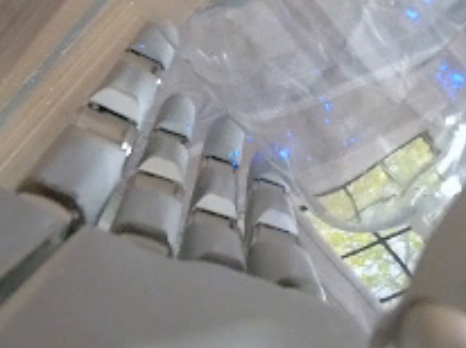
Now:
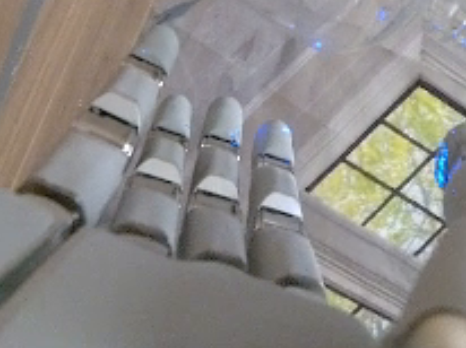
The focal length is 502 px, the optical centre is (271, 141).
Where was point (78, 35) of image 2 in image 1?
[131, 20]
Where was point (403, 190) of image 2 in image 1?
[389, 241]
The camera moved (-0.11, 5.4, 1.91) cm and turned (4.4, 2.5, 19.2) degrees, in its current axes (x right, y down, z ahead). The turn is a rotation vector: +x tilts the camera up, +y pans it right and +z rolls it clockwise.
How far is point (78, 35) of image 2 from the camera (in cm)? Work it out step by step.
Match in image 1: (131, 20)
Lens distortion: small, but non-square pixels can throw off triangulation
Depth ≈ 34.1 cm
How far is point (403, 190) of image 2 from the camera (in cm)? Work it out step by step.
Match in image 1: (389, 241)
Lens distortion: small, but non-square pixels can throw off triangulation
Depth ≈ 56.3 cm
